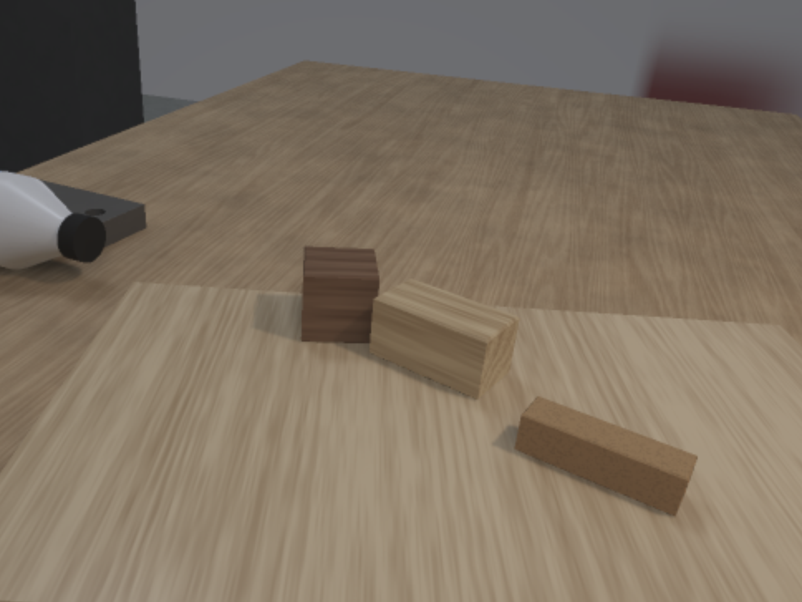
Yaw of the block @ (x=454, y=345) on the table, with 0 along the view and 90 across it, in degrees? 58 deg
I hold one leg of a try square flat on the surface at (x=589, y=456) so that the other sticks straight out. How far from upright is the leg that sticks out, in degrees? 90 deg
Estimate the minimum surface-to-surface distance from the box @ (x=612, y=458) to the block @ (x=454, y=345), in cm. 3.2 cm
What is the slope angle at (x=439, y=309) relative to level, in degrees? 0 deg
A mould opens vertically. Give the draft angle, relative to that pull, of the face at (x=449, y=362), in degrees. 0 deg
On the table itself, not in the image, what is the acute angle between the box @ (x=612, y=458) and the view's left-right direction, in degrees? 31 deg
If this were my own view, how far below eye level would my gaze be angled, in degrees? 26 deg
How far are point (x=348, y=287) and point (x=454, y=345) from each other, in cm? 7.1 cm
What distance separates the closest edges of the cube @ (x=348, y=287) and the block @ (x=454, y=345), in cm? 0.4 cm
